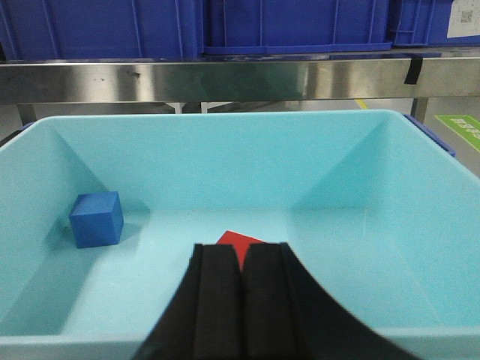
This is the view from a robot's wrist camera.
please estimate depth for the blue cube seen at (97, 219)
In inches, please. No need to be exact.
The blue cube seen at (97, 219) sits about 12 in away.
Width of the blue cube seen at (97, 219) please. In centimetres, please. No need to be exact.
Best guess: 5 cm.
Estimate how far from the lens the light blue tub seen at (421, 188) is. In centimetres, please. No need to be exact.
That's 27 cm.
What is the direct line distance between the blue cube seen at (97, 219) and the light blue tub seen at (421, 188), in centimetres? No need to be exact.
Looks like 25 cm.
